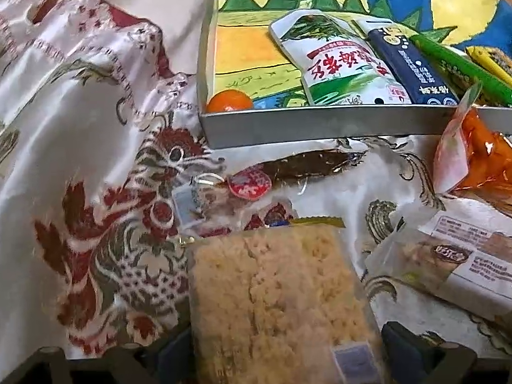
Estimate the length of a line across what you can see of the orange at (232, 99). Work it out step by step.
Physical size ≈ 3.0 cm
Opposite edges: (207, 102), (250, 98)
Apparent size = √((250 − 207)² + (102 − 98)²) = 43 px
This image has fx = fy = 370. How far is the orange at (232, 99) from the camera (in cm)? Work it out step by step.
Depth = focal length × physical size / apparent size = 370 × 3.0 / 43 = 25.8 cm
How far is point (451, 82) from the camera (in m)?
0.28
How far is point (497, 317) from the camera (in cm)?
15.2
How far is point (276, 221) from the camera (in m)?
0.20
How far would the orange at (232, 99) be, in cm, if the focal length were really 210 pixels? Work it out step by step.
Depth = focal length × physical size / apparent size = 210 × 3.0 / 43 = 14.7 cm
